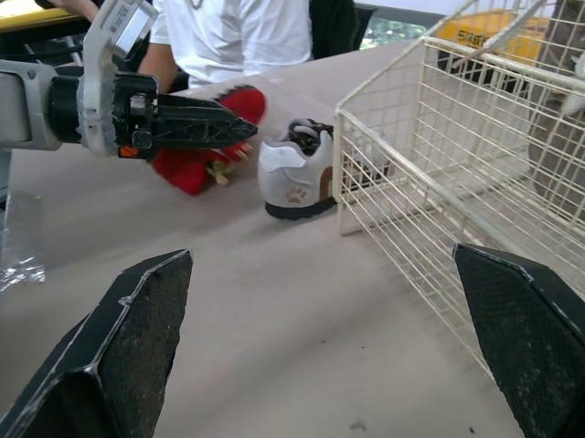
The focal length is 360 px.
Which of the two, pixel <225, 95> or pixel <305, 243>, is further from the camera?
pixel <225, 95>

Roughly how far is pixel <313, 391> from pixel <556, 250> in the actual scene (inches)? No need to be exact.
8

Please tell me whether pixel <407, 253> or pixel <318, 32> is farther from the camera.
pixel <318, 32>

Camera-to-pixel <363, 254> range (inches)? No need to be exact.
10

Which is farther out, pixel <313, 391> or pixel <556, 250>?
pixel <556, 250>

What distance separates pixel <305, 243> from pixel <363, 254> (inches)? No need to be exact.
2

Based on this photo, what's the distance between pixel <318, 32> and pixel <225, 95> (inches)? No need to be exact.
23

